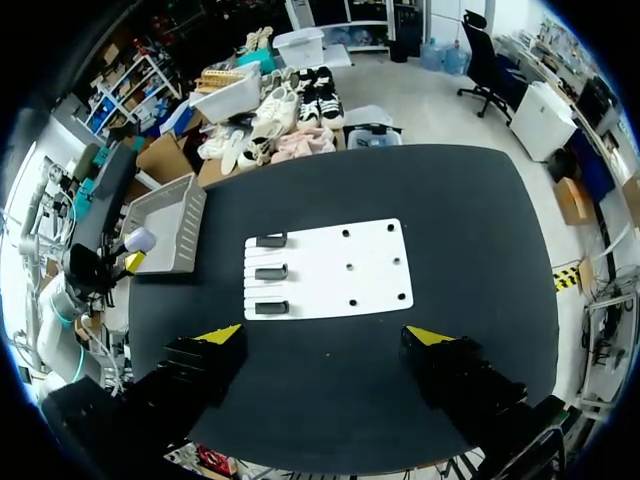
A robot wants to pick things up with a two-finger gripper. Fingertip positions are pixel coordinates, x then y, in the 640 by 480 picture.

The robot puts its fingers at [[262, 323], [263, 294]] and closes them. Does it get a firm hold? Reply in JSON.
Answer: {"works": true}

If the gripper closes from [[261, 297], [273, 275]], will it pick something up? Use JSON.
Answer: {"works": false, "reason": "misses"}

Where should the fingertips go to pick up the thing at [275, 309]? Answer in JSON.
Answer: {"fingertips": [[275, 296], [277, 320]]}

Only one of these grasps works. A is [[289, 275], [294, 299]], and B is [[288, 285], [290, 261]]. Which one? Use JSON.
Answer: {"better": "B", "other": "finger_hits_object"}

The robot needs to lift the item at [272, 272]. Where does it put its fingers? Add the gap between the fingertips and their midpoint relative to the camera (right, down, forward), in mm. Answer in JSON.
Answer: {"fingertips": [[275, 264], [276, 286]], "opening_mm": 41, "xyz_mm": [-86, 43, 368]}

